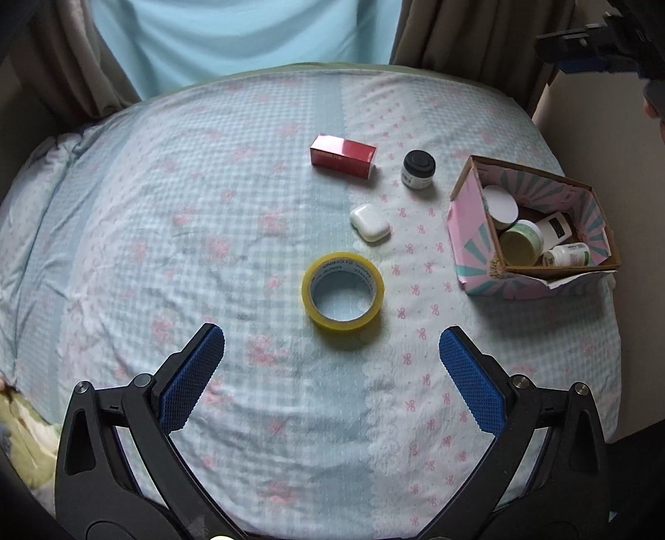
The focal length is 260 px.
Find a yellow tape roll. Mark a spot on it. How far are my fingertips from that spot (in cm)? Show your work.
Where the fingertips would meet: pixel (332, 320), depth ≈ 13.1 cm
Yellow tape roll: pixel (340, 261), depth ≈ 31.4 cm
Forward = object depth - fingertip depth = 31.4 - 13.1 = 18.3 cm
Right of the fingertips ≈ 1.0 cm
Down from the fingertips ≈ -2.6 cm
Distance = √(forward² + right² + down²) = √(18.3² + 1.0² + (-2.6)²) = 18.5 cm
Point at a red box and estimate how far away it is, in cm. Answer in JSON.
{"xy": [340, 154], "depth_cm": 38.3}
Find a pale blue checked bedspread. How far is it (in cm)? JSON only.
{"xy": [185, 210], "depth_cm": 38.3}
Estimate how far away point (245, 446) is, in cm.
23.1
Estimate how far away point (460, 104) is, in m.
0.520
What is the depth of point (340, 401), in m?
0.264
